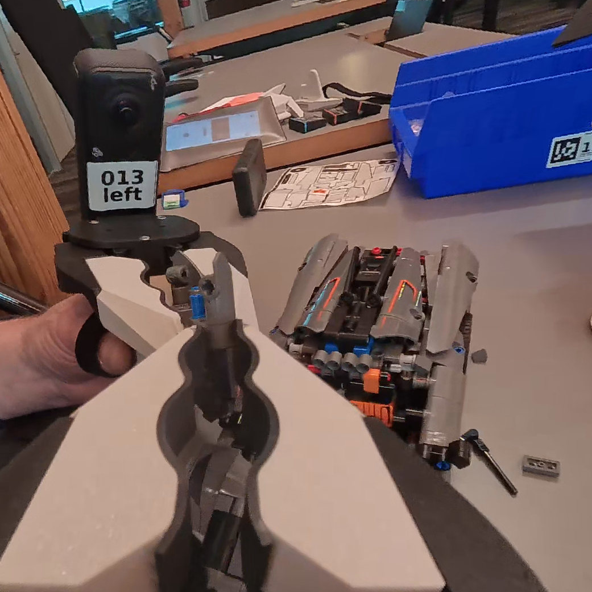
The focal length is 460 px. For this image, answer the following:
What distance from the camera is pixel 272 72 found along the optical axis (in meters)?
1.329

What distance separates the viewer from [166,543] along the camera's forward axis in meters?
0.062

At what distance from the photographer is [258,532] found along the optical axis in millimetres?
66

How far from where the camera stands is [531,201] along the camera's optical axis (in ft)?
1.750

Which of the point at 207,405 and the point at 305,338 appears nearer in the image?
the point at 207,405

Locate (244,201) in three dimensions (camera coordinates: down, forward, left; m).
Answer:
(-0.112, 0.595, 0.072)

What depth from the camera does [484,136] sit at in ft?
1.746

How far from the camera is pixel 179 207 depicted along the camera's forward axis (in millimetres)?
681

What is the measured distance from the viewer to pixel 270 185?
0.695 meters

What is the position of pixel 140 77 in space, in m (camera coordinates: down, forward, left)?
(-0.103, 0.231, 0.078)

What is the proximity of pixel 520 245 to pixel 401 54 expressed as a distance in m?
0.840

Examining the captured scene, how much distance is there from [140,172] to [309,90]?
679 millimetres

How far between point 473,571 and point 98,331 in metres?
0.179

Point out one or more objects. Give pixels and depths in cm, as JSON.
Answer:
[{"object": "car", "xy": [401, 310], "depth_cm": 28.0}, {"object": "blue bin", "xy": [558, 110], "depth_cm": 51.9}]

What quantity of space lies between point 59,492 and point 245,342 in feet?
0.203

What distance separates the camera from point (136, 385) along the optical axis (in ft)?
0.314
